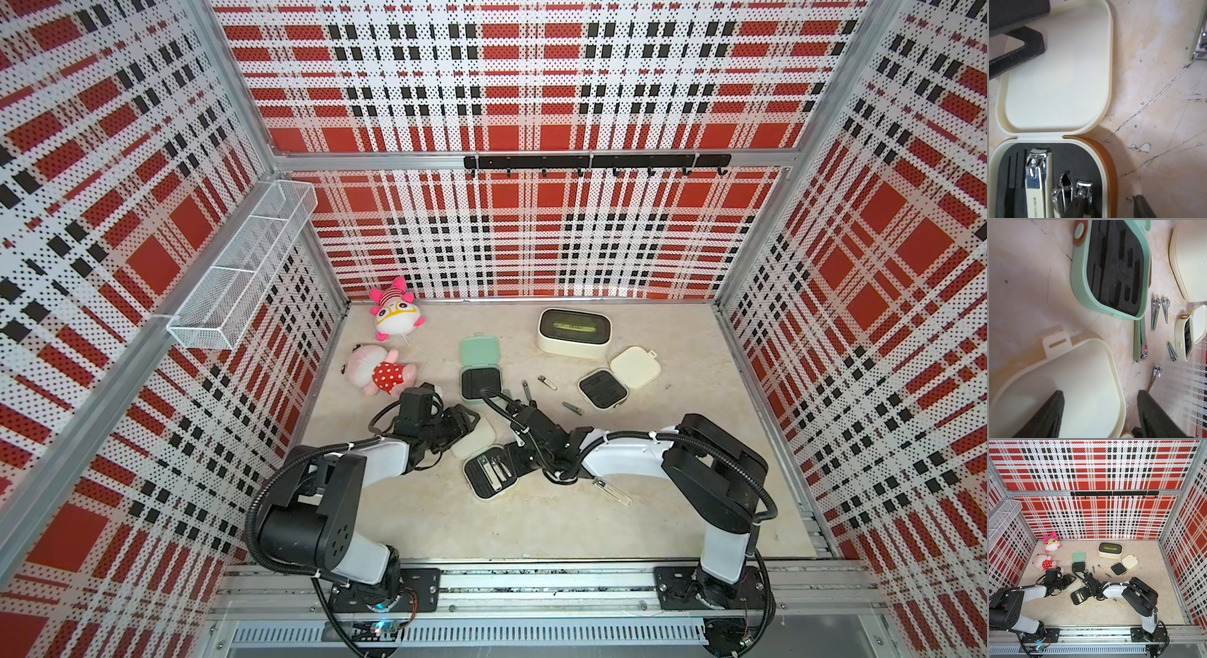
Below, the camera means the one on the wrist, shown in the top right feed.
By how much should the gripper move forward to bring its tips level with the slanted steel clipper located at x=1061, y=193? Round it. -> 1 cm.
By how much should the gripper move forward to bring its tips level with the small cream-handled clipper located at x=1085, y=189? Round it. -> 1 cm.
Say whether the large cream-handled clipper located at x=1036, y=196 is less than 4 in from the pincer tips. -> Yes.
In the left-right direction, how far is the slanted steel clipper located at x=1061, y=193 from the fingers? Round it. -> Left by 3 cm.
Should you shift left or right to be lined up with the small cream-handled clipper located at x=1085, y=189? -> Left.
